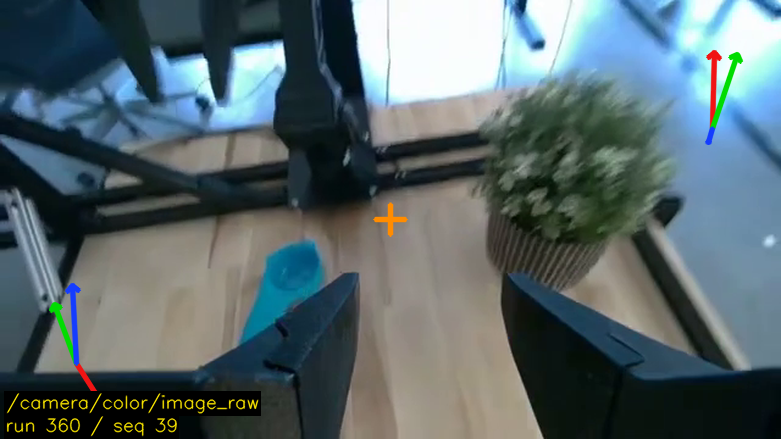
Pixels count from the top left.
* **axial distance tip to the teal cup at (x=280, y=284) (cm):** 31.1
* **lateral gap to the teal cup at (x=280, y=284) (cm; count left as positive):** 14.9
